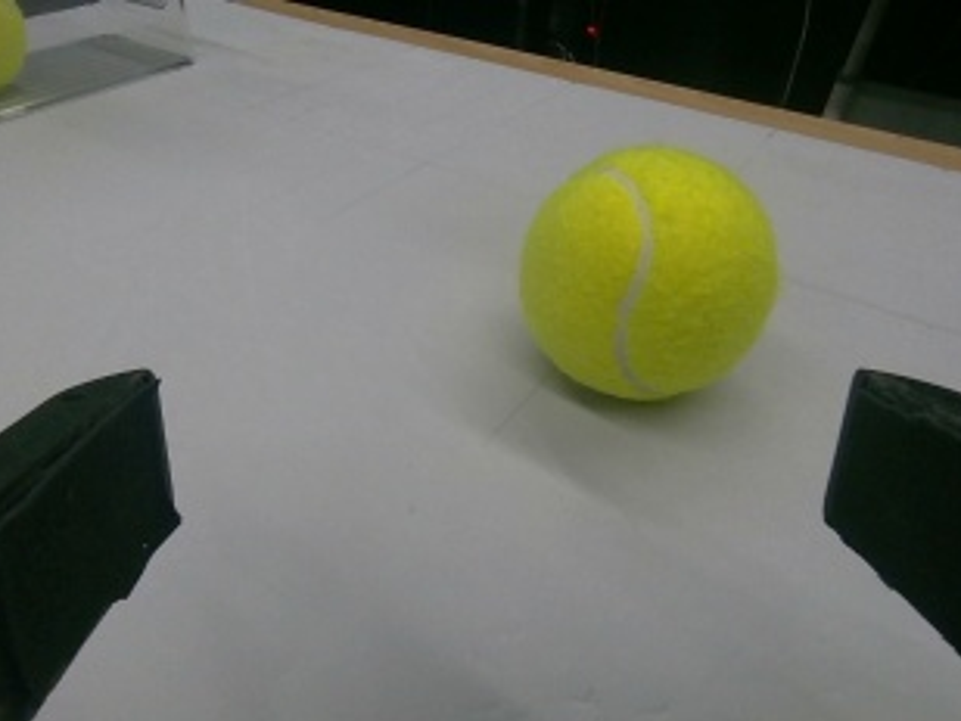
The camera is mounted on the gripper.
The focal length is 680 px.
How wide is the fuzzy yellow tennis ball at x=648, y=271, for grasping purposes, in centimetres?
6 centimetres wide.
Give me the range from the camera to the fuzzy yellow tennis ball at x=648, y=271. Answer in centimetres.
Close to 15 centimetres.
